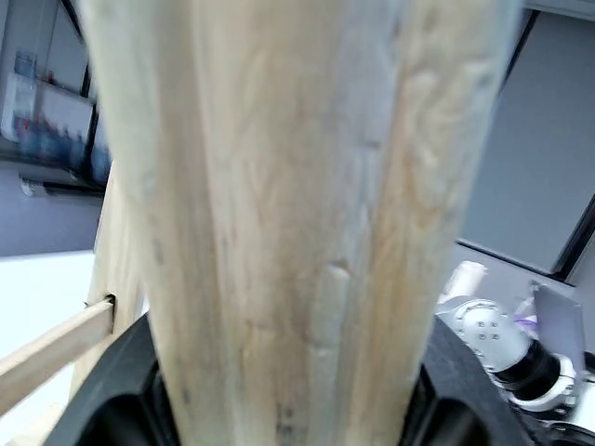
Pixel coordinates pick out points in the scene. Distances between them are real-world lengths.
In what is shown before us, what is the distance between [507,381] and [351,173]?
36.1cm

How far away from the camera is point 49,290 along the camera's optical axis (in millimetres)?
393

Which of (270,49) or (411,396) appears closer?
(270,49)

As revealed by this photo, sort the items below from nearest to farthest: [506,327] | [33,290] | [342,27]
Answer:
[342,27], [506,327], [33,290]

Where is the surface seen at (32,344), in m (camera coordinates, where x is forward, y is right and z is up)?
(0.113, -0.108, -0.041)

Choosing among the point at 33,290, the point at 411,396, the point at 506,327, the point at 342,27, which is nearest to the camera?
the point at 342,27

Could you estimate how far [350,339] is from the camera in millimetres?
51

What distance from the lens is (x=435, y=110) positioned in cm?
3.8

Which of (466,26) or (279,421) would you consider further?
(279,421)

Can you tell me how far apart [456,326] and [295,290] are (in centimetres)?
30.3

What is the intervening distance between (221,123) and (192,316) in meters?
0.032

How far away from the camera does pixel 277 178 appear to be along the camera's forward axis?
0.133ft

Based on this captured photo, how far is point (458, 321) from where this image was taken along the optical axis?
0.289 meters

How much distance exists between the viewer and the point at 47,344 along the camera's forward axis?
11.6 cm

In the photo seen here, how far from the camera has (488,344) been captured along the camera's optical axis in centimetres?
28.3

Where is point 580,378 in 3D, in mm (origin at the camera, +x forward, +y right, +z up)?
(302, 308, -147)

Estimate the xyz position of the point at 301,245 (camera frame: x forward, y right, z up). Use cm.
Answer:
(4.4, 0.1, 0.0)

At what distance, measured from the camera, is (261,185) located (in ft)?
0.134

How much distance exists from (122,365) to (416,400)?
0.059 meters

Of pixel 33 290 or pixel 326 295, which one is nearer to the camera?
pixel 326 295

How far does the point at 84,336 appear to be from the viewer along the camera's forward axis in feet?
0.432

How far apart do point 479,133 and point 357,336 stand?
0.037m
